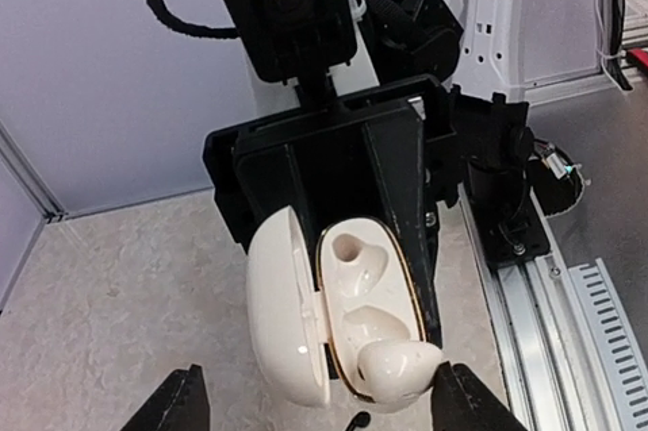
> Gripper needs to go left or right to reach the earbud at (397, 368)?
right
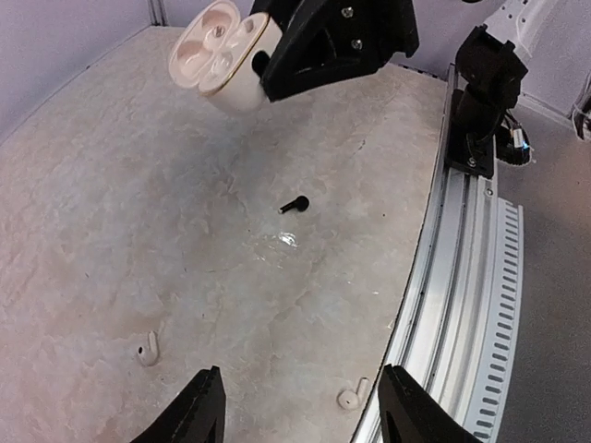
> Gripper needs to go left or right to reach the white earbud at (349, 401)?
right
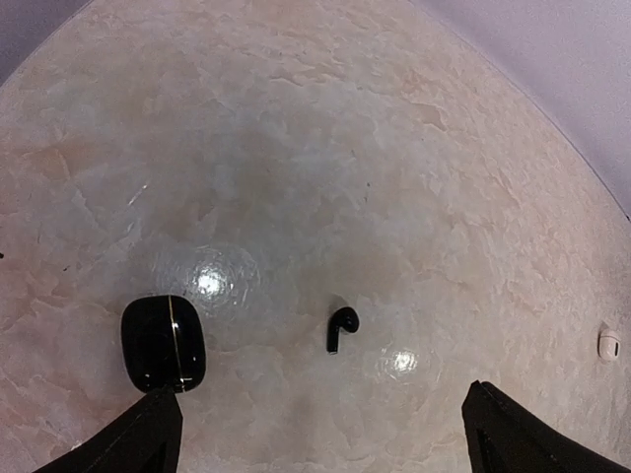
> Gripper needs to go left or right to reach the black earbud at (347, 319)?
right
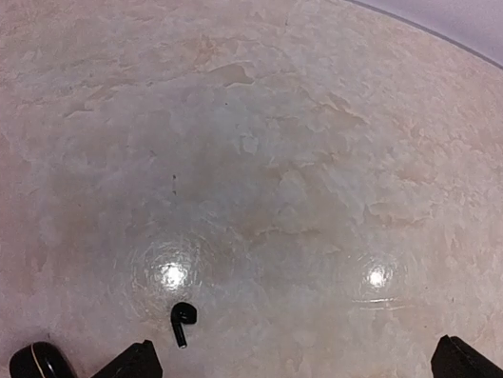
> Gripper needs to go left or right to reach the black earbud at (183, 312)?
left
